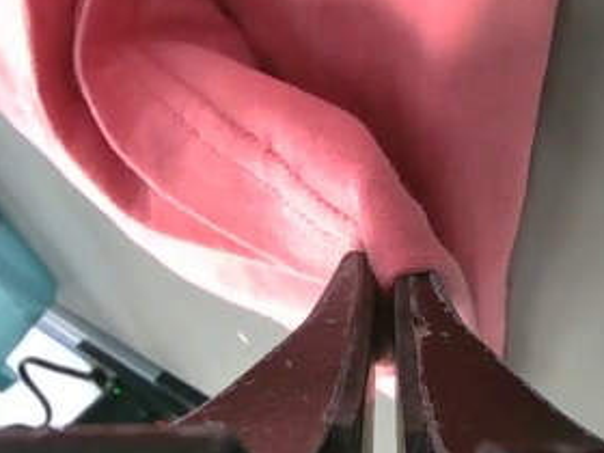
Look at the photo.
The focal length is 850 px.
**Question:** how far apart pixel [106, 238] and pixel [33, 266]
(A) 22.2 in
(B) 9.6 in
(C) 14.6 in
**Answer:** B

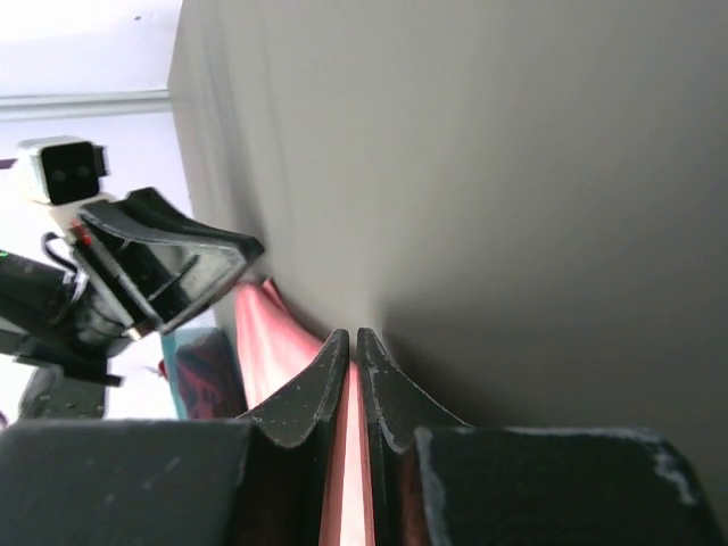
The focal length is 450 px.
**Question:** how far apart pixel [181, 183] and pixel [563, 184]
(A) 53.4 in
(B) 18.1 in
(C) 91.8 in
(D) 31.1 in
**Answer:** D

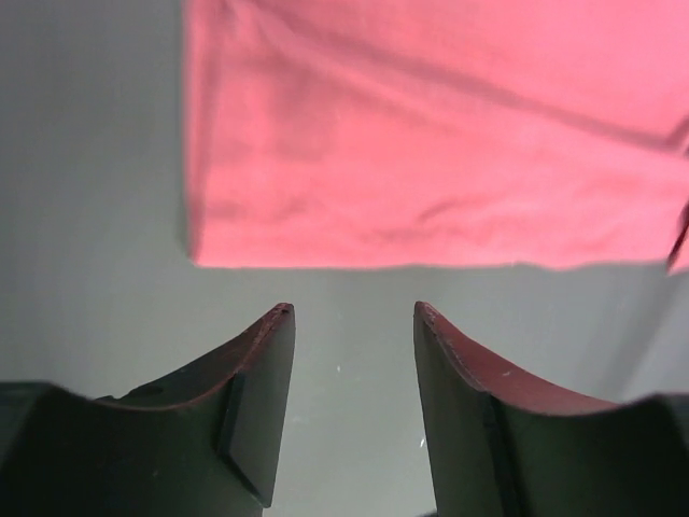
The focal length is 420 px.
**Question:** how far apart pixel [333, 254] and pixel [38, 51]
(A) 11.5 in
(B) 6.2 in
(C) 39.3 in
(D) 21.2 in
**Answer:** B

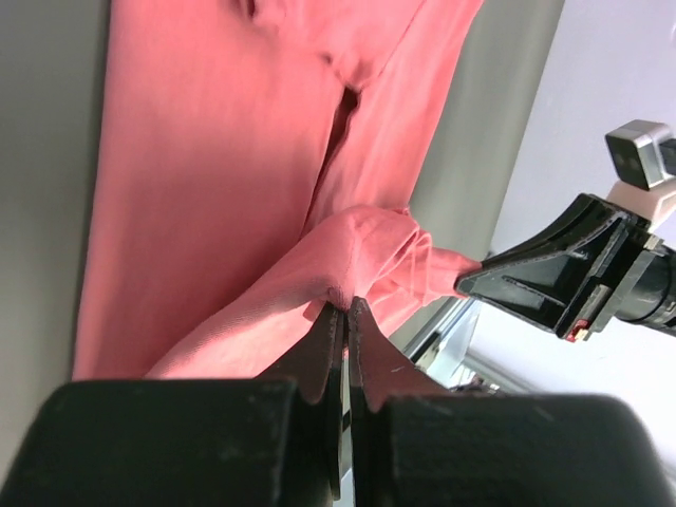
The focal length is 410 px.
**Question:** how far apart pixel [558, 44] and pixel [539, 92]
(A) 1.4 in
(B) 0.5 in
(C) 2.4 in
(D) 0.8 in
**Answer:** C

